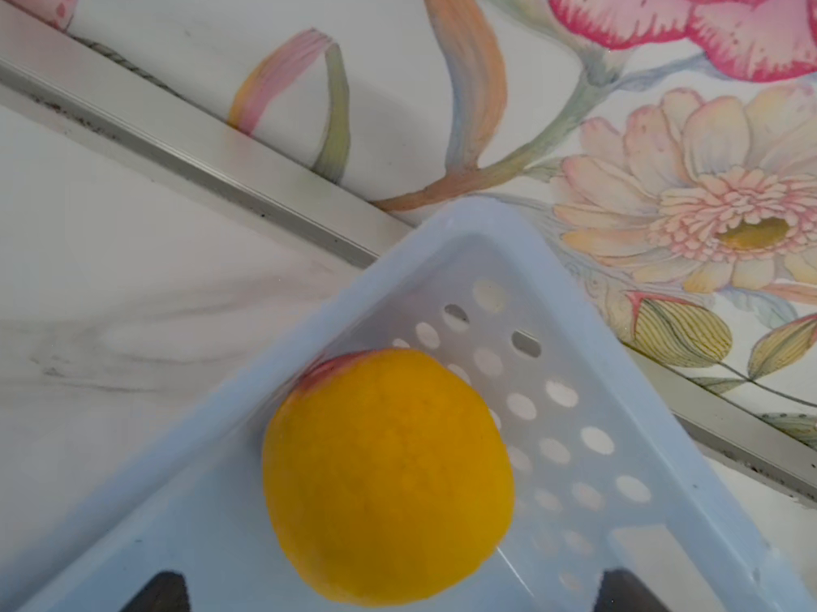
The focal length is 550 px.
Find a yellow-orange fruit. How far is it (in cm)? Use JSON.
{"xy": [387, 473], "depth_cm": 11.8}
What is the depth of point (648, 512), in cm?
13.9
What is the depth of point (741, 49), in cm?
15.7
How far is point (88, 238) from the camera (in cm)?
16.4
